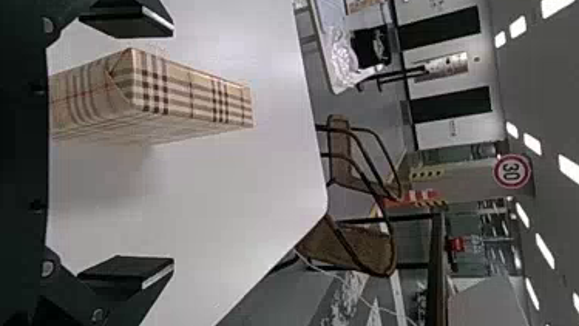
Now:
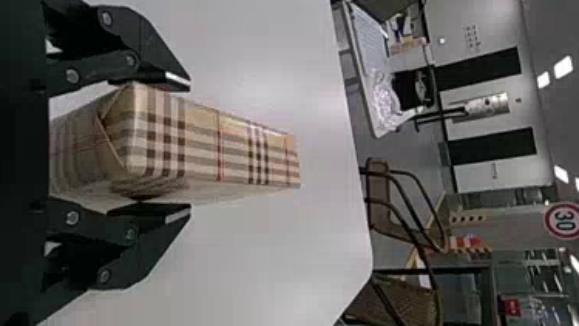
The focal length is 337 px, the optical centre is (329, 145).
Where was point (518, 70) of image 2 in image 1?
[477, 29]
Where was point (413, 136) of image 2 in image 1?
[375, 96]
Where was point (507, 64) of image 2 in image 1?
[467, 23]
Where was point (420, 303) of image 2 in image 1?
[377, 246]
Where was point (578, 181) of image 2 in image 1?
[526, 136]
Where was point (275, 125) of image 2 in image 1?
[233, 79]
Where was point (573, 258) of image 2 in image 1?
[518, 206]
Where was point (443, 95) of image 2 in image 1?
[406, 54]
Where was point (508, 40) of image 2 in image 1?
[470, 0]
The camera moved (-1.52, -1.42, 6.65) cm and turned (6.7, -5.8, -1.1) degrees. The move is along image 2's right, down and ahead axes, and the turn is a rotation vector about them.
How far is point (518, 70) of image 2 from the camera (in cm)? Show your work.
Match in image 1: (477, 29)
Lens distortion: small
Without the rotation = (477, 29) rotated by (-6.7, 5.8, 1.1) degrees = (516, 70)
Parallax in x = 516 - 518 = -2 px, too small to triangulate
Depth ≈ 907.6 cm
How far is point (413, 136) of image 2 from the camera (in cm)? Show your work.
Match in image 1: (375, 96)
Lens distortion: small
Without the rotation = (375, 96) rotated by (-6.7, 5.8, 1.1) degrees = (410, 136)
Parallax in x = 410 - 413 = -3 px, too small to triangulate
Depth ≈ 641.0 cm
